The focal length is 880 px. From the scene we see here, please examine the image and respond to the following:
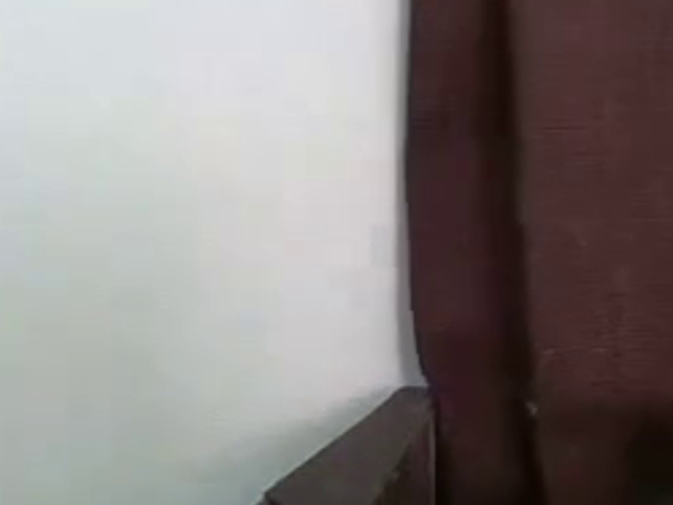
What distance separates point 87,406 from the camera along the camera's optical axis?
10.4 cm

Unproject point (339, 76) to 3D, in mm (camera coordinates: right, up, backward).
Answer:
(1, 23, -117)

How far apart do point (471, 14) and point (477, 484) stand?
62 millimetres

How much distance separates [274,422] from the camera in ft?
0.346

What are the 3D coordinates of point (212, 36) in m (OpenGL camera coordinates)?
(-0.015, 0.027, -0.116)

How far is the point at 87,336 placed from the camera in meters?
0.105

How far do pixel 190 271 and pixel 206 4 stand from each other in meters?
0.035

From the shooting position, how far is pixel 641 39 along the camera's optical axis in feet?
0.382

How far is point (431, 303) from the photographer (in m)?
0.109

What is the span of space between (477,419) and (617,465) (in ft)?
0.060

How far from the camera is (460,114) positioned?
0.115 metres

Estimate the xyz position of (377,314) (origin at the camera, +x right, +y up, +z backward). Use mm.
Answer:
(5, -8, -110)

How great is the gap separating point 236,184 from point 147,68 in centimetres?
1.8

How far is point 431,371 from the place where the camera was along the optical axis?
0.107 meters

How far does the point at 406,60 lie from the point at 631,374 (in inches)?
2.00

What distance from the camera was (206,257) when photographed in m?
0.109

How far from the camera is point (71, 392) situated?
104 millimetres

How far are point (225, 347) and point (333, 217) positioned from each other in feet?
0.069
